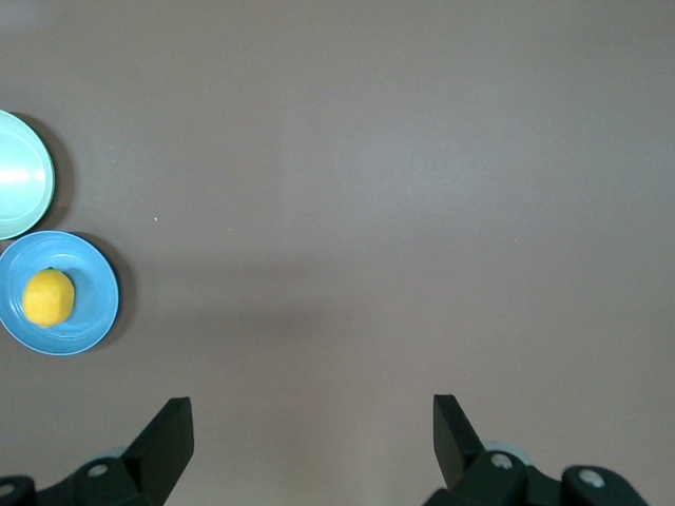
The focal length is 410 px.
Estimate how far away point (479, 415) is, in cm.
65.7
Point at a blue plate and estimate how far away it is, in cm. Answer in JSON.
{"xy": [36, 252], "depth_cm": 63.9}
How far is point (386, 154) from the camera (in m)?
0.611
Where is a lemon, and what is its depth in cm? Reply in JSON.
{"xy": [50, 292], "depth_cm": 59.1}
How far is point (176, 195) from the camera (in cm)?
62.9
